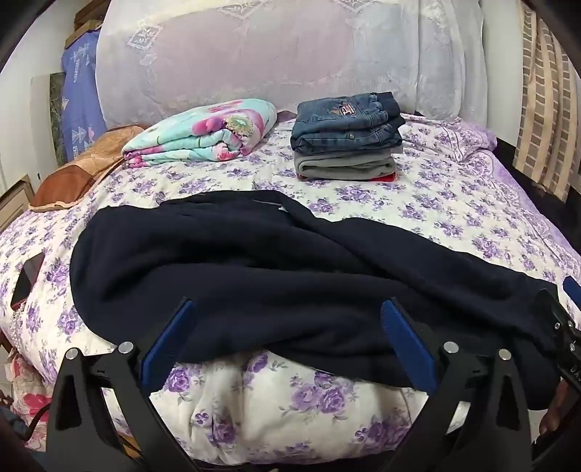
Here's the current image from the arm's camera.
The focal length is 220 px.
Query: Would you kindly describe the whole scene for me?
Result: A bed with a white and purple floral cover has a long dark garment spread across it. Behind the garment are a folded colourful blanket and a small stack of folded clothes. Black gripper parts are visible along the bottom and right side of the picture.
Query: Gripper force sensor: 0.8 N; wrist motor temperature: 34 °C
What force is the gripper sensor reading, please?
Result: The gripper force sensor reads 0.8 N.
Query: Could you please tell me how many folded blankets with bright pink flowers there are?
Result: Just one.
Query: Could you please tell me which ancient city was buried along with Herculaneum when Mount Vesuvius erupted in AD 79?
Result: Pompeii.
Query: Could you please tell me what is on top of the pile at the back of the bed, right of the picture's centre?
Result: It is a folded piece of blue denim clothing.
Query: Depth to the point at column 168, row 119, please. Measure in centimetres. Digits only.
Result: 65.1
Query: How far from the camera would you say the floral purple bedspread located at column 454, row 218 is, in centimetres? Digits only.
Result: 34.5
